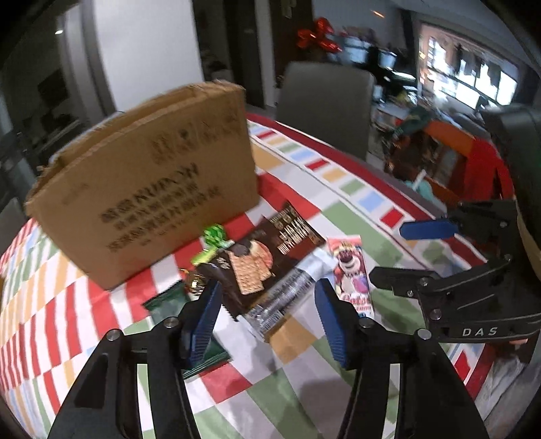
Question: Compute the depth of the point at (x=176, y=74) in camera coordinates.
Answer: 991 mm.

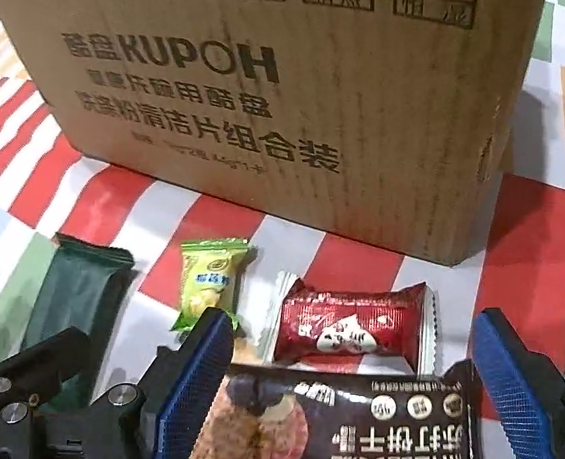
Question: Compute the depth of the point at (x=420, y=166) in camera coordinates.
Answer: 113 mm.

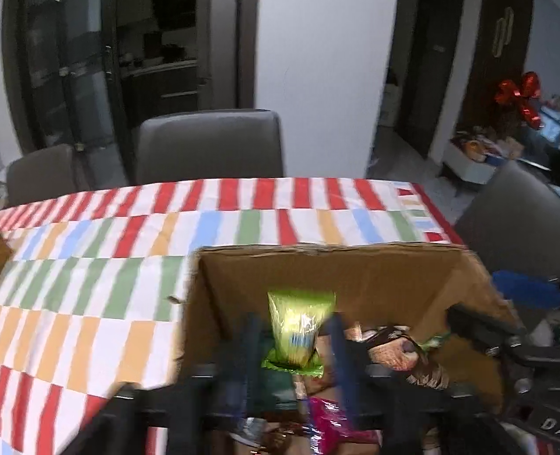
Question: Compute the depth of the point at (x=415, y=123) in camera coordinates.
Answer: 2723 mm.

